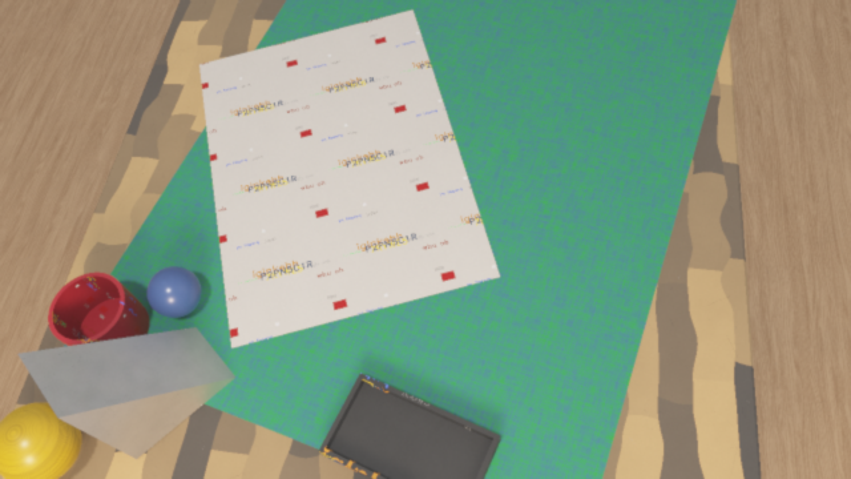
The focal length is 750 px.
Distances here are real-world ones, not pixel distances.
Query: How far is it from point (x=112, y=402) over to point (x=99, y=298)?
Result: 13.9 centimetres.
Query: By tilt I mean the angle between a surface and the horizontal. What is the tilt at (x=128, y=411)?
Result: 90 deg.
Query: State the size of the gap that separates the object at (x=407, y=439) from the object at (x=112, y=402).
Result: 8.8 centimetres.
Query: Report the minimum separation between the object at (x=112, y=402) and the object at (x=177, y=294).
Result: 1.0 centimetres.
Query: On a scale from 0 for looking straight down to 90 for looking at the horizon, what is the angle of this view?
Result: 30 deg.
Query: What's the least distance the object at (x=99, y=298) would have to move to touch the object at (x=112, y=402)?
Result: 1.6 centimetres.
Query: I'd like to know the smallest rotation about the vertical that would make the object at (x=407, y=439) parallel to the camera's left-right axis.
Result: 26 deg.
